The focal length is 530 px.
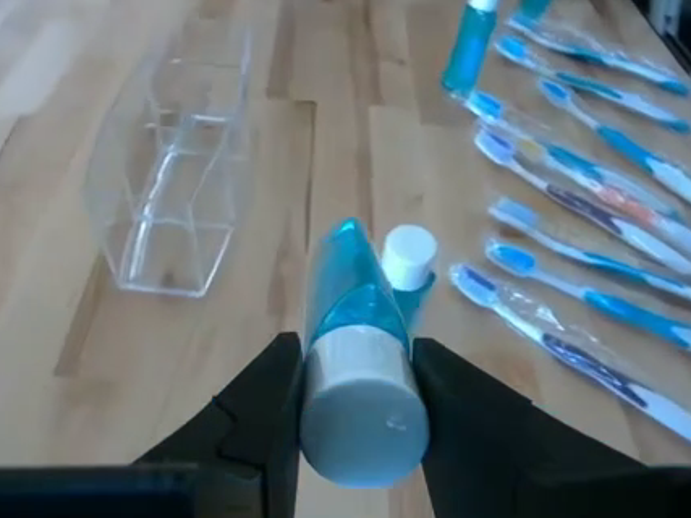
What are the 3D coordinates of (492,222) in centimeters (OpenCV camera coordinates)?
(10.4, -2.6, 38.4)

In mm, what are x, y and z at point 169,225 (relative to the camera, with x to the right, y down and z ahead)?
(-121, -23, 350)

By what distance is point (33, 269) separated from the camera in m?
0.315

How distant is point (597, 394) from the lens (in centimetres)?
30.8

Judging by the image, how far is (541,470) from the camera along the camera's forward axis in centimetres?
5.9

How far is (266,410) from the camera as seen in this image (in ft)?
0.237

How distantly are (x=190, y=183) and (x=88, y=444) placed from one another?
194mm

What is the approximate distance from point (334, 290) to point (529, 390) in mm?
220

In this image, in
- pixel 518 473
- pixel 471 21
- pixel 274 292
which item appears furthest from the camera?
pixel 471 21

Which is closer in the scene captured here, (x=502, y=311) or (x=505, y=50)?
(x=502, y=311)

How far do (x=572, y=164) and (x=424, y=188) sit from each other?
0.405ft

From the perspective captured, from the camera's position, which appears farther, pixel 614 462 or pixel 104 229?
pixel 104 229

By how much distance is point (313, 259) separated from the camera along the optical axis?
0.345m

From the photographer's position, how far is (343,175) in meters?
0.400

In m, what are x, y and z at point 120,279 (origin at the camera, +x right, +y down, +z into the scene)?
(-0.141, 0.013, 0.318)

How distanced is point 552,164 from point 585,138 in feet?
0.189

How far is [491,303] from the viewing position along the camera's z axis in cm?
33.1

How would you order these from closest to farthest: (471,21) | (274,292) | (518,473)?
(518,473) → (274,292) → (471,21)

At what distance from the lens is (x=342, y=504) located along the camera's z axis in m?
0.254

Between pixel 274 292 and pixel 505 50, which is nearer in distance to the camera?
pixel 274 292

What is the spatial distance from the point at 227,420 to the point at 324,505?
20.9 cm

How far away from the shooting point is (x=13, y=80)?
432mm

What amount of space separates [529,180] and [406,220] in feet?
0.362
